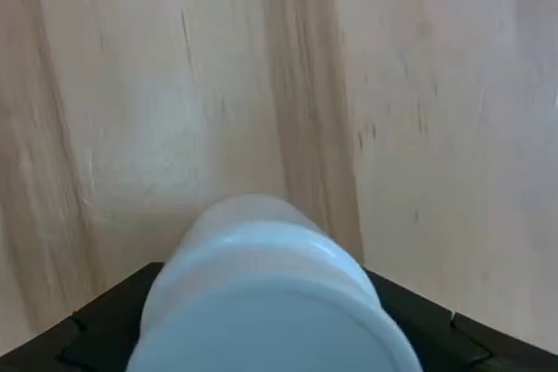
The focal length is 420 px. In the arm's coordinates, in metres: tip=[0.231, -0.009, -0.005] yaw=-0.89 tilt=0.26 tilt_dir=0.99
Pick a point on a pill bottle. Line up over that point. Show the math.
Pill bottle: pixel (264, 331)
Going straight down, the gripper lands at: (261, 284)
Error right in the picture ≈ 0.000 m
Error up in the picture ≈ 0.008 m (as if seen from straight overhead; perspective puts the point's pixel below the landing spot)
Picture right, in the arm's axes = (cos(yaw), sin(yaw)) = (cos(-0.89), sin(-0.89)) = (0.629, -0.777)
Picture up, in the arm's axes = (-sin(yaw), cos(yaw)) = (0.777, 0.629)
Move = error right × picture right + error up × picture up = 0.000 × (0.629, -0.777) + 0.008 × (0.777, 0.629) = (0.006, 0.005) m
Target = tip + move = (0.231, -0.009) + (0.006, 0.005) = (0.237, -0.004) m
Distance to move = √(0.006² + 0.005²) = 0.008 m
Lined up before moving (within 0.02 m)? 0.008 < 0.02, so yes
